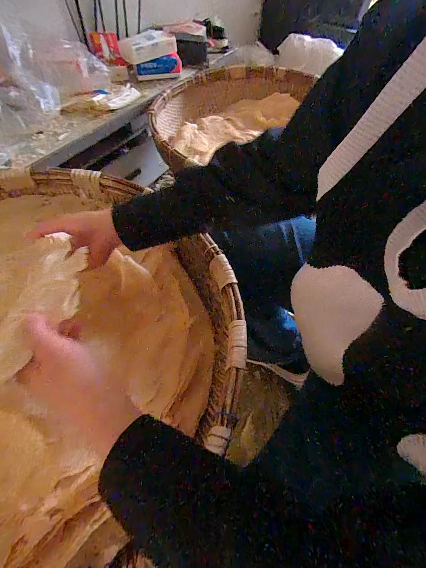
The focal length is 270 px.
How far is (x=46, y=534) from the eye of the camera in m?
0.33

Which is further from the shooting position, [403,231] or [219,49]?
[219,49]

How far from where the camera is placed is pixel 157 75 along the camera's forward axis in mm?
804

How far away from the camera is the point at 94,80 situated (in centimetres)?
70.9

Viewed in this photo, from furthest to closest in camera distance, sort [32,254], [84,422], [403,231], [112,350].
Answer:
[32,254] → [112,350] → [84,422] → [403,231]

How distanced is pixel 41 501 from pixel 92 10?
1236mm

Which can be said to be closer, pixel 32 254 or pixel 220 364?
pixel 220 364

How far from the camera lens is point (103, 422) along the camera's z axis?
414 millimetres

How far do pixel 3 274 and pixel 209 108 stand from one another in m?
0.80

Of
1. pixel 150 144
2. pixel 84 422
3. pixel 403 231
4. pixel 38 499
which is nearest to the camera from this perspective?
pixel 403 231

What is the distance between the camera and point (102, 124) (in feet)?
2.43

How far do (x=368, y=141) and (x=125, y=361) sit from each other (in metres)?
0.44

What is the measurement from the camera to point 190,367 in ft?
1.48

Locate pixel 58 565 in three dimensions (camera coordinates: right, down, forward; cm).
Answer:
(-15.1, 27.0, 32.0)

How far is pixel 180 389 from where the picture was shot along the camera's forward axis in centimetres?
43.4

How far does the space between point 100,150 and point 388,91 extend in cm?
85.3

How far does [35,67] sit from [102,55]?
0.24 m

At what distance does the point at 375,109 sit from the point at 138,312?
436 millimetres

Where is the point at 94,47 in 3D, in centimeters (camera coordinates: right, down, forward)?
(-36.6, -73.2, 75.8)

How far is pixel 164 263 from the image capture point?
0.51m

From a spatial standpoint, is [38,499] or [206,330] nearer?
[38,499]

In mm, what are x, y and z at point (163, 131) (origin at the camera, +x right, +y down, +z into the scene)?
(-164, -512, 849)

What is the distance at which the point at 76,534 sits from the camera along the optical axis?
1.078 ft
